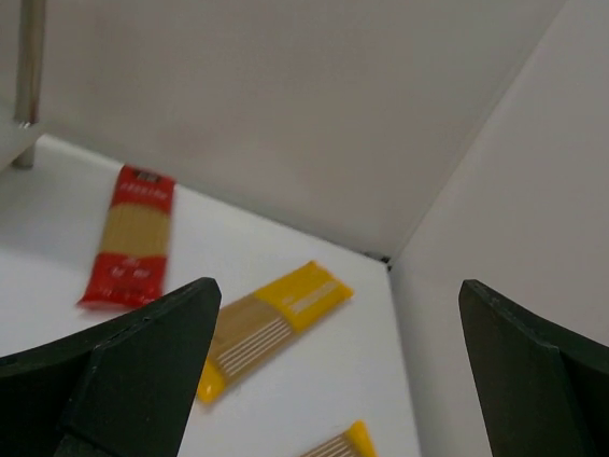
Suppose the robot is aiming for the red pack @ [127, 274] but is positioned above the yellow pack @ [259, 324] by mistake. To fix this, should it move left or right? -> left
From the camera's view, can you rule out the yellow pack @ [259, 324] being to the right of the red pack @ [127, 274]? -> no
